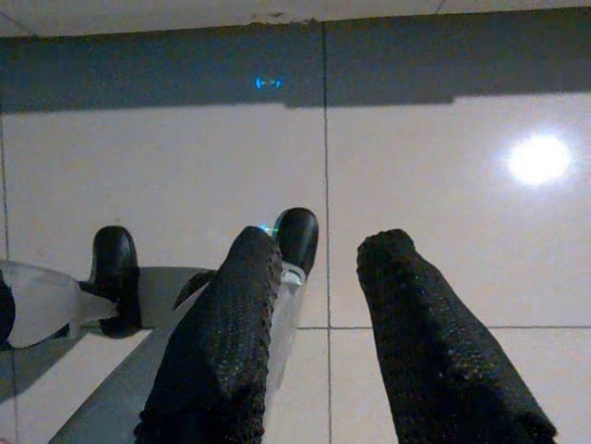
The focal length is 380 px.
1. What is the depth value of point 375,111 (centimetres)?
Around 62.0 centimetres.
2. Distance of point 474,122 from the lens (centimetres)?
Around 61.2 centimetres.
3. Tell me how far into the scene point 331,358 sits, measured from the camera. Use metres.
Around 0.640 metres.
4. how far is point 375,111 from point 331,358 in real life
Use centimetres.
Around 42.3 centimetres.
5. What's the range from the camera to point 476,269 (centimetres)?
Around 61.7 centimetres.
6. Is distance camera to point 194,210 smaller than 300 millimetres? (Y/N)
N.
